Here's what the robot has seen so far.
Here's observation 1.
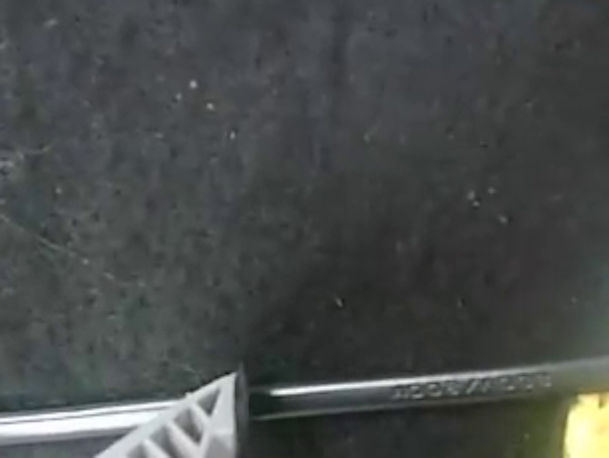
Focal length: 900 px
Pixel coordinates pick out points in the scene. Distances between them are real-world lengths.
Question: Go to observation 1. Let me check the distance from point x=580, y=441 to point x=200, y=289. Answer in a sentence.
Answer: As the crow flies, point x=580, y=441 to point x=200, y=289 is 0.053 m.

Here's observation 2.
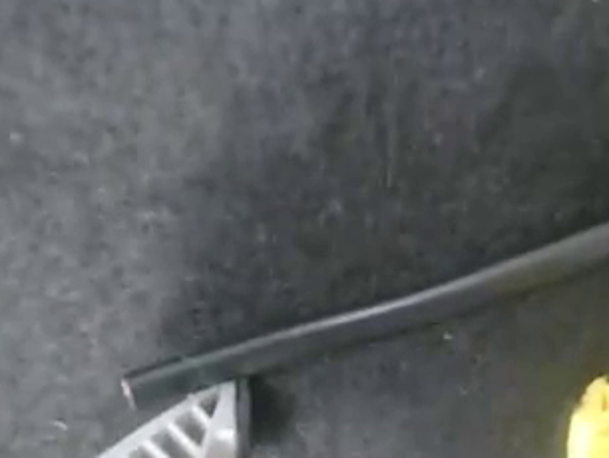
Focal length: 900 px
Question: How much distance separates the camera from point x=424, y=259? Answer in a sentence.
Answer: The photo places point x=424, y=259 at a depth of 0.127 m.

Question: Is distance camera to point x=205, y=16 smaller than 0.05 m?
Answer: nope

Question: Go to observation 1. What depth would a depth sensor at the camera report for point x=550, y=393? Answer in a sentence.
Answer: The z-distance from the camera to point x=550, y=393 is 0.117 m.

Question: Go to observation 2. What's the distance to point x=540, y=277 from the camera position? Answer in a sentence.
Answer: The distance from the camera to point x=540, y=277 comes out to 0.121 m.

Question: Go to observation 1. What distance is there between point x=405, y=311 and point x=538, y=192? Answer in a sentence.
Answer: The distance from point x=405, y=311 to point x=538, y=192 is 0.023 m.

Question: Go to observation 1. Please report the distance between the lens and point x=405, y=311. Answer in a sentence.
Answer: Point x=405, y=311 has a depth from the camera of 0.119 m.

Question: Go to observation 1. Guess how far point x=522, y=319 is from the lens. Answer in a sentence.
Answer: The camera depth at point x=522, y=319 is 0.118 m.

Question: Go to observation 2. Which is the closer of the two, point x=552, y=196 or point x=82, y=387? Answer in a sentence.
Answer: Between point x=552, y=196 and point x=82, y=387, the one that comes first in depth is point x=552, y=196.

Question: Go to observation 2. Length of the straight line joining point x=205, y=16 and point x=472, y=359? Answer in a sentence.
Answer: The Euclidean distance from point x=205, y=16 to point x=472, y=359 measures 0.060 m.

